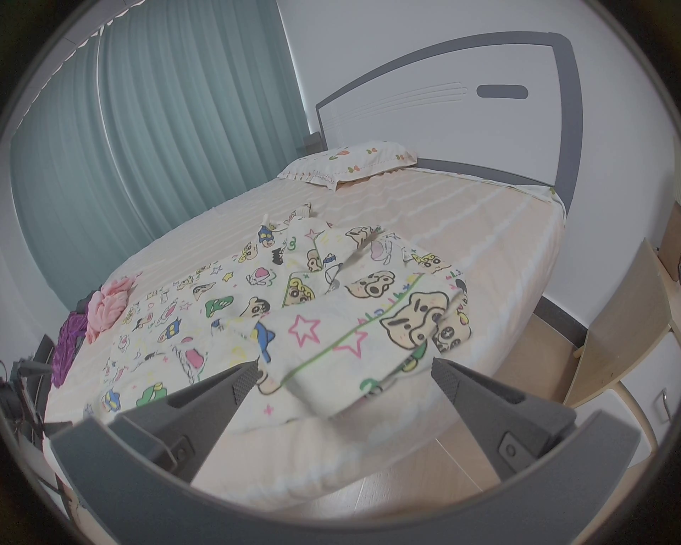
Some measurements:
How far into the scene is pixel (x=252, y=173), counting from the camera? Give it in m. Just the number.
1.362

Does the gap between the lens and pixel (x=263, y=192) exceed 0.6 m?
yes

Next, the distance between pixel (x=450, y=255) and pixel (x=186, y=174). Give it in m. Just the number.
1.774

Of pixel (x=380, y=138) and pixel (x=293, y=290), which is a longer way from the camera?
pixel (x=380, y=138)

